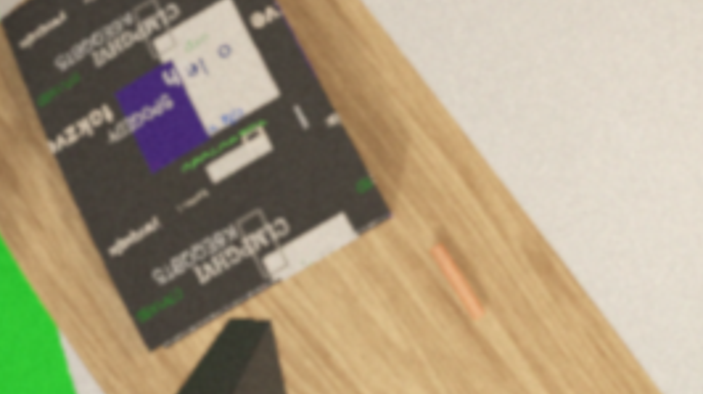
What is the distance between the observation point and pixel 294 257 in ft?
1.296

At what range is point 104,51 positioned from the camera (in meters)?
0.417

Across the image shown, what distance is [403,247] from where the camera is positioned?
417mm

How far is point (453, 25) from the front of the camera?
429 mm

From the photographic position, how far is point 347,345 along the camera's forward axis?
16.31 inches

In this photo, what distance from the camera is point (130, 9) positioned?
41.9cm

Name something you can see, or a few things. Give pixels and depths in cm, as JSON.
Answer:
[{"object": "book", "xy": [188, 122], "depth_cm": 40.8}]

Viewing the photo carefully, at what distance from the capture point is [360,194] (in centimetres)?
39.5
